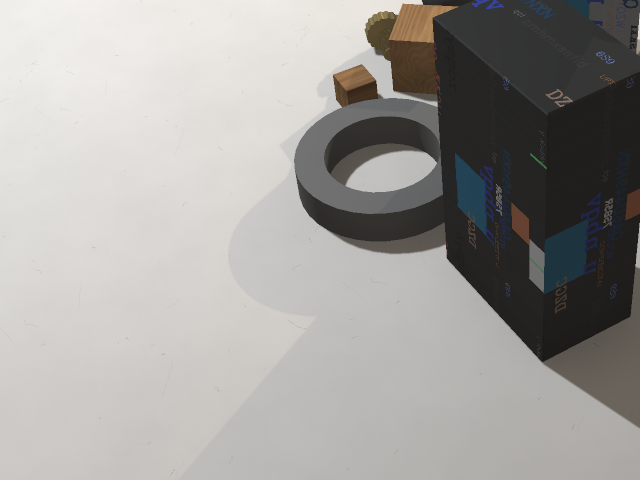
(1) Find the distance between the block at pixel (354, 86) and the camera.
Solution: Approx. 828 millimeters
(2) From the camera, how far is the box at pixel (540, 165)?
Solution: Approx. 567 millimeters
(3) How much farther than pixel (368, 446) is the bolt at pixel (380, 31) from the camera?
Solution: Approx. 243 millimeters
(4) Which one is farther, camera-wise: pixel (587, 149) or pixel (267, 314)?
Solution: Pixel (267, 314)
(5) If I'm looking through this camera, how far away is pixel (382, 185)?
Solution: Approx. 785 millimeters
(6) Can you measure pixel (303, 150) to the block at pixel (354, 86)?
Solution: Approx. 74 millimeters
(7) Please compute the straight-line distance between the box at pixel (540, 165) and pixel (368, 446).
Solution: Approx. 181 millimeters
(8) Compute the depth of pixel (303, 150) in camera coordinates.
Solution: Approx. 783 millimeters
